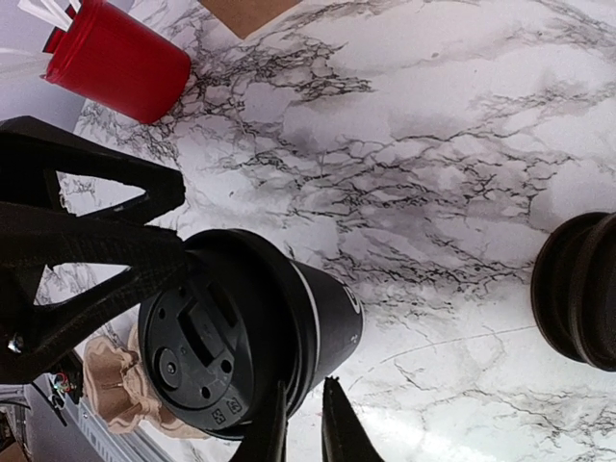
[request] If the image were spun a whole turn in its own plane, would the black cup at pixel 257,318 lie to the left or right of the red cup at pixel 110,60?
[reply] right
[request] If a portrait-mode effect kept the foreground crisp and blurred the background, which of the red cup at pixel 110,60 or the black cup at pixel 257,318 would end up blurrier?
[reply] the red cup
[request] If the camera rolled a full turn around its lens axis, which side of the image would the red cup at pixel 110,60 be on, left or right?
[reply] left
